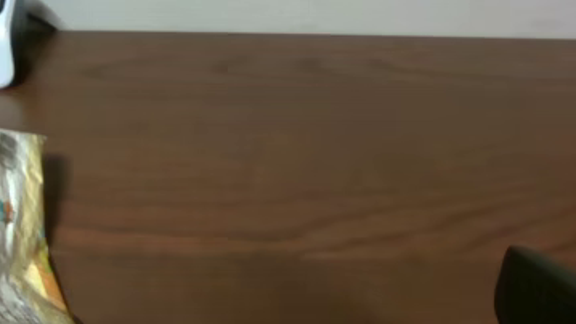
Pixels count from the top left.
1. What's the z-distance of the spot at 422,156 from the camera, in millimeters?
434 mm.
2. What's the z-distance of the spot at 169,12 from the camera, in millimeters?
576 mm.
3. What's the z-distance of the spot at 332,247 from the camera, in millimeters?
344 mm.
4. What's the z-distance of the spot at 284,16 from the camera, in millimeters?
595 mm.
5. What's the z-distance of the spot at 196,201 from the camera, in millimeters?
365 mm.
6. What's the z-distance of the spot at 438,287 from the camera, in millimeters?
327 mm.
